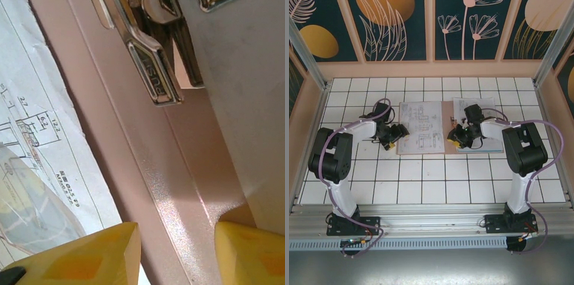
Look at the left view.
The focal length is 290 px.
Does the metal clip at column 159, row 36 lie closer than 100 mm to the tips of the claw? Yes.
